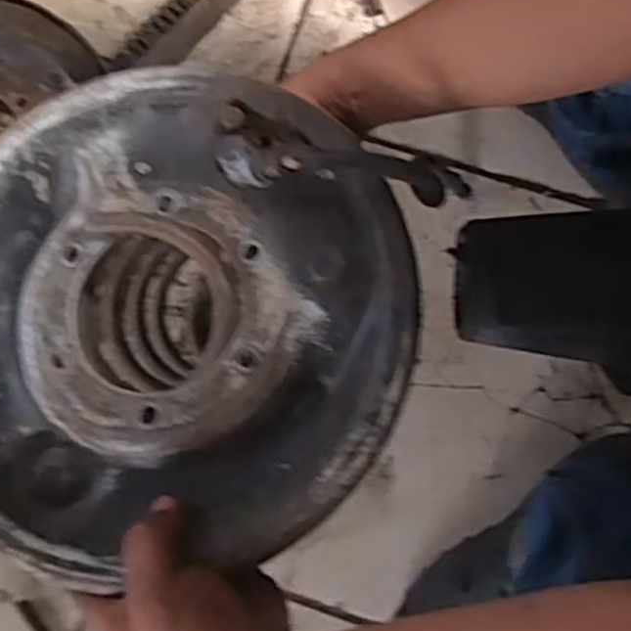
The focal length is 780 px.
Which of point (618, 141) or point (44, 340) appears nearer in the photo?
point (44, 340)

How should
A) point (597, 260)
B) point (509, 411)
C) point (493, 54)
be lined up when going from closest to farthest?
point (493, 54) < point (597, 260) < point (509, 411)

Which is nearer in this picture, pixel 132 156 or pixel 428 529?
pixel 132 156

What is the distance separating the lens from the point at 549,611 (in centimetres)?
32.8

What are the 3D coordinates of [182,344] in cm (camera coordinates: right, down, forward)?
(-12.1, 2.5, 72.4)

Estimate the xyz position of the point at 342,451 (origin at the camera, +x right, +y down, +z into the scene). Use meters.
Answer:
(0.014, 0.065, 0.393)

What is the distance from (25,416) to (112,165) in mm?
143

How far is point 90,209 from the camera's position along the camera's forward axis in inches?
17.40

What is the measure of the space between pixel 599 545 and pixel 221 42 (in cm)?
54.6

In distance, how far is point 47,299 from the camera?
0.431 metres

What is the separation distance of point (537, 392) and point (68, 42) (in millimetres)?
541

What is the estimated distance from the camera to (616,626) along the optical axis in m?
0.309

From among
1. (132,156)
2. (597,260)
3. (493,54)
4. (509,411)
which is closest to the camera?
(493,54)

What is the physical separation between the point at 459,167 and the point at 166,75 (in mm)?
352

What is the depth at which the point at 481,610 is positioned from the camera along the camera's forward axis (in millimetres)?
345

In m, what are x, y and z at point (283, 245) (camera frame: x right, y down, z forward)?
(-0.018, -0.039, 0.424)

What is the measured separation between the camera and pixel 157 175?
443 millimetres

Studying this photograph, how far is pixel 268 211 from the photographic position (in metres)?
0.430

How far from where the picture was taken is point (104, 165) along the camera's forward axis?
1.456 feet

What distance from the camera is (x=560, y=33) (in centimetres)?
37.5

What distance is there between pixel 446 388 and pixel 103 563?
384mm

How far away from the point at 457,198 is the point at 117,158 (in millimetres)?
357

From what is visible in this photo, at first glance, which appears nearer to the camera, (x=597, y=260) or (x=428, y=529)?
(x=597, y=260)
